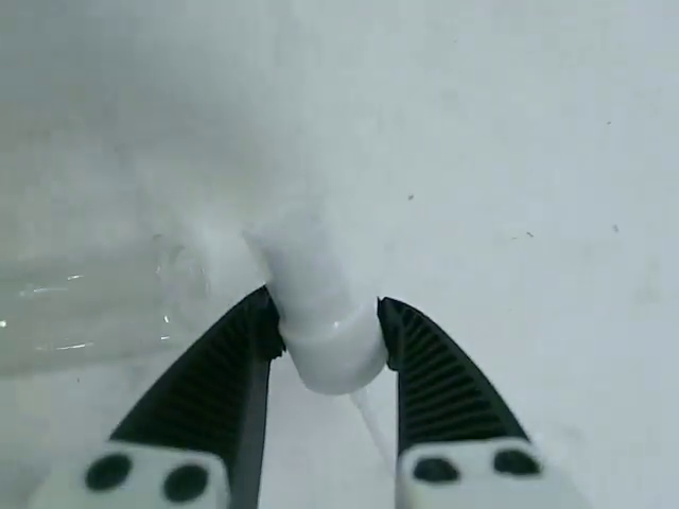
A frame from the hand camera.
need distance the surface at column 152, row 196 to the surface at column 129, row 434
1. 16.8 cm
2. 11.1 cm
2. 11.1 cm
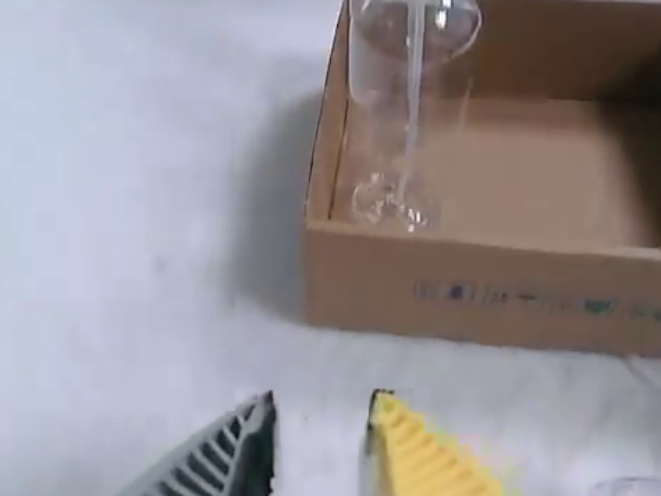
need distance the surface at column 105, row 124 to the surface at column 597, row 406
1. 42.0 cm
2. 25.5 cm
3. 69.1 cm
2. 25.5 cm
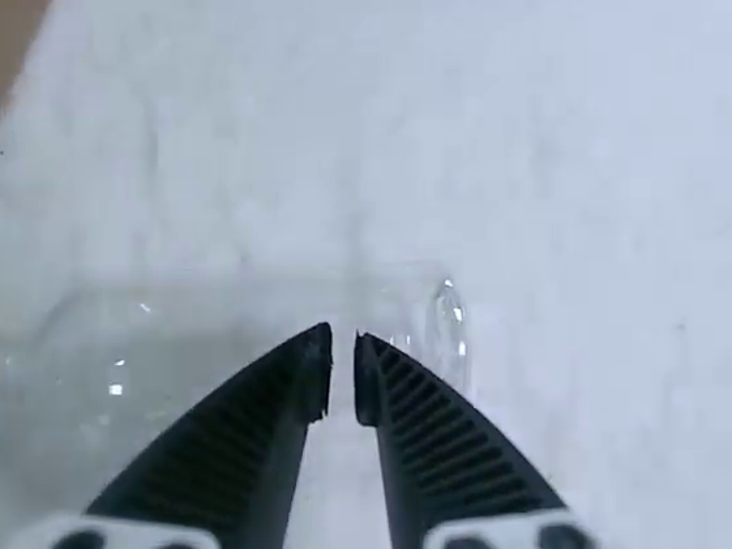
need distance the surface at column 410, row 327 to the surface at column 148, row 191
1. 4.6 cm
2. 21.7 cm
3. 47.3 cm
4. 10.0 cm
4. 10.0 cm
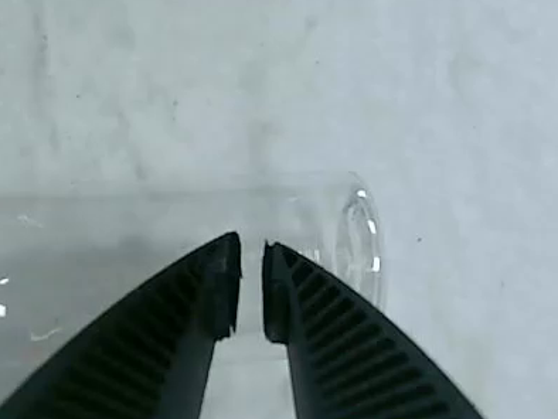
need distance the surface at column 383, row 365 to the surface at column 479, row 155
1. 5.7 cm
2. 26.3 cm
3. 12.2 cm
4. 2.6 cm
3. 12.2 cm
